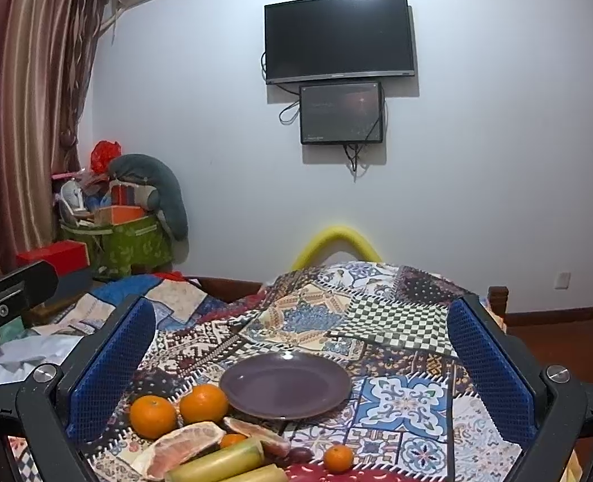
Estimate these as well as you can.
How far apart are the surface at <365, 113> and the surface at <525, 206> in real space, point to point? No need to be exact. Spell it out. Ninety-two centimetres
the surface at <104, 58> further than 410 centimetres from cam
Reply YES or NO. NO
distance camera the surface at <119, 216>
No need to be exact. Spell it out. One hundred sixty-four centimetres
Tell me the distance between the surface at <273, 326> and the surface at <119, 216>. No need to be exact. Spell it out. One hundred twenty-nine centimetres
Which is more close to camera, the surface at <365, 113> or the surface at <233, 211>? The surface at <365, 113>
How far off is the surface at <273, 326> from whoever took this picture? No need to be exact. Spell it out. Seventy-three centimetres
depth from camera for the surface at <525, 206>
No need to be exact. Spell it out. One hundred forty-five centimetres
